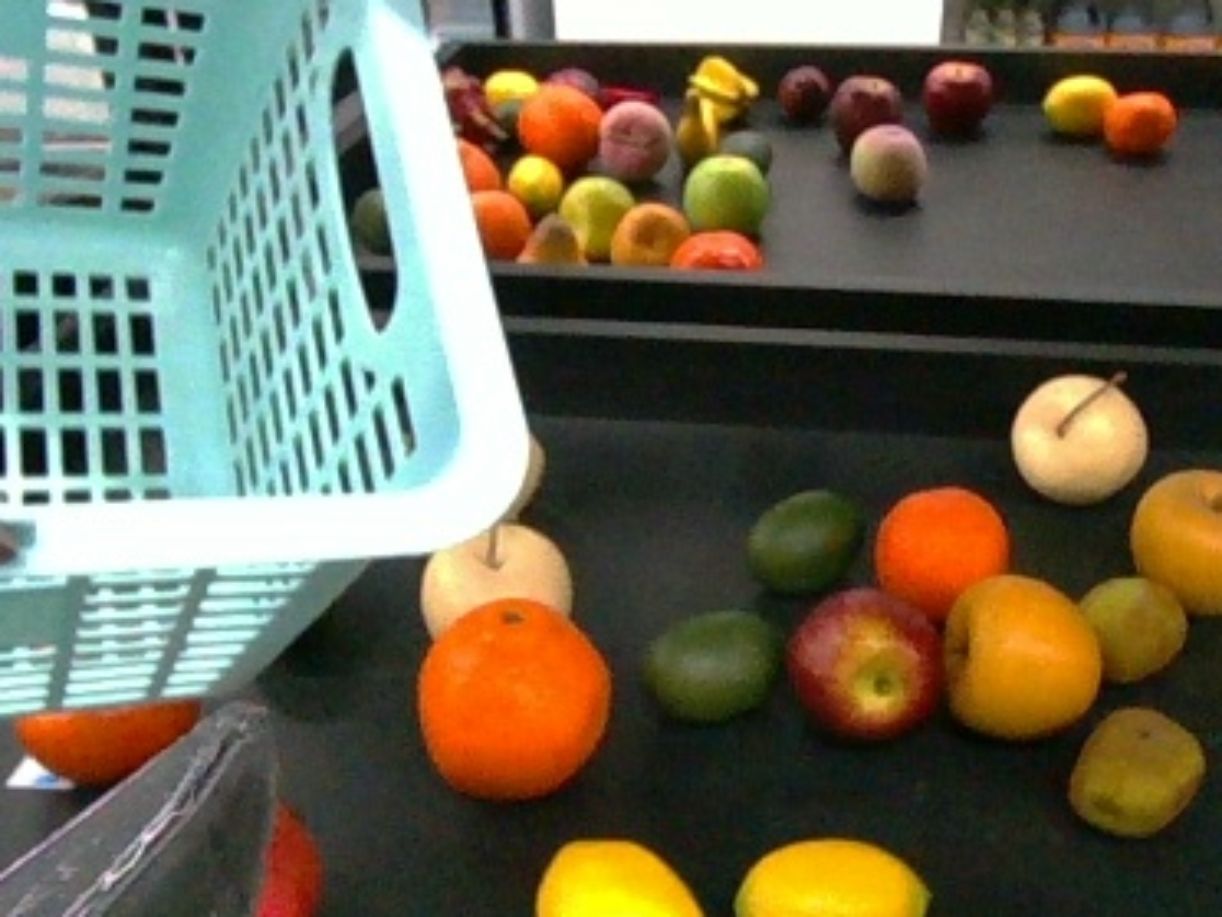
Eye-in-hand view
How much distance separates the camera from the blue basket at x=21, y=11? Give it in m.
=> 0.463 metres.
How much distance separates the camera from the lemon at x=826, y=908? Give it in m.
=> 0.556 metres.
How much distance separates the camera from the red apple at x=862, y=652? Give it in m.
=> 0.671 metres.
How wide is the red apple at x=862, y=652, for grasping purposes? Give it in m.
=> 0.080 metres.
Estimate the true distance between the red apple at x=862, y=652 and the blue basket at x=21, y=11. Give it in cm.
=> 46.2 centimetres.
